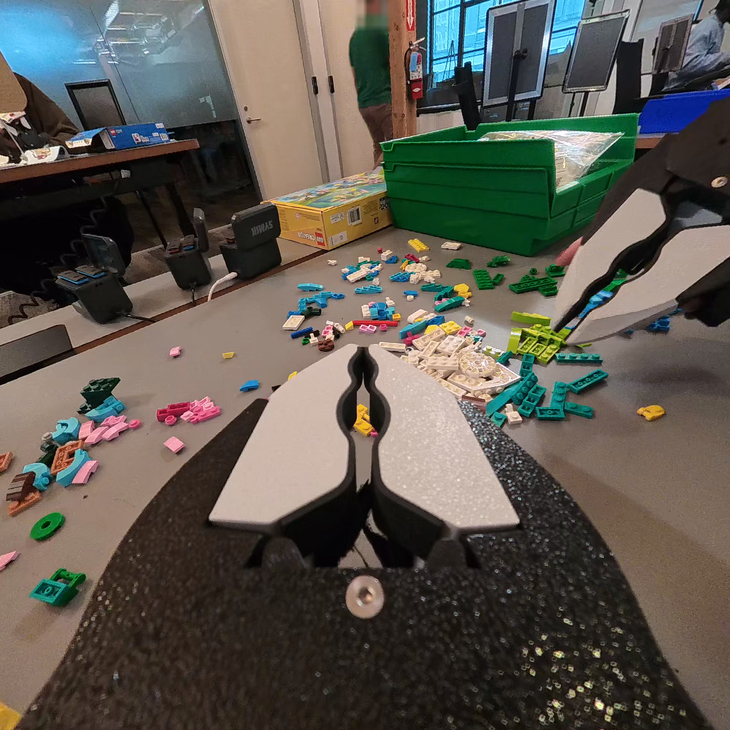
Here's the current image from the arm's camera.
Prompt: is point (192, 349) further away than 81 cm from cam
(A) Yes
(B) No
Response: B

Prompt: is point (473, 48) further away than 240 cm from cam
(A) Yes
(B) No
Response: A

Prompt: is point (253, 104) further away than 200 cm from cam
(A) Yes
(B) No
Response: A

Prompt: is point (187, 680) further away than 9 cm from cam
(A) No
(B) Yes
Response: A

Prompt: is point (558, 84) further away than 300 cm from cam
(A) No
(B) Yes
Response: B

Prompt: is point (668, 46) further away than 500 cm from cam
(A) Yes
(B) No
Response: B

